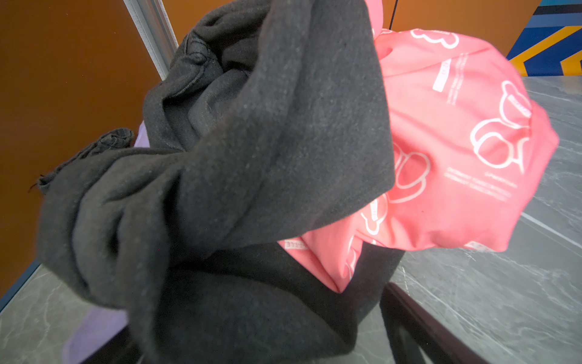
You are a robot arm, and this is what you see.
Let me know the depth of the surface at column 440, row 56. I need it in centimetres. -> 11.6
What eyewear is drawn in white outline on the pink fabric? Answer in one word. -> Glasses
If I'm looking through this camera, how far away is the surface at column 520, row 169? I need it in centimetres. -> 9.9
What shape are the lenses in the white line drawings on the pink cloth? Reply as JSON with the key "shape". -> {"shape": "round"}
Report the depth value at the surface at column 469, row 256. I need it in centimetres. -> 16.4
Compare the depth of the surface at column 400, row 329 and the pink garment near column 456, row 142. Which is farther? -> pink garment near column 456, row 142
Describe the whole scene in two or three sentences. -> A bundle of dark grey fabric and a pink printed cloth is held up close to the camera, with a bit of pale purple material behind it. Beneath is a grey, streaked surface, and orange-brown panels stand in the background. A patch of blue and yellow stripes shows in the top right corner.
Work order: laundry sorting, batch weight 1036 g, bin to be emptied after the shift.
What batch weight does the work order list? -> 1036 g
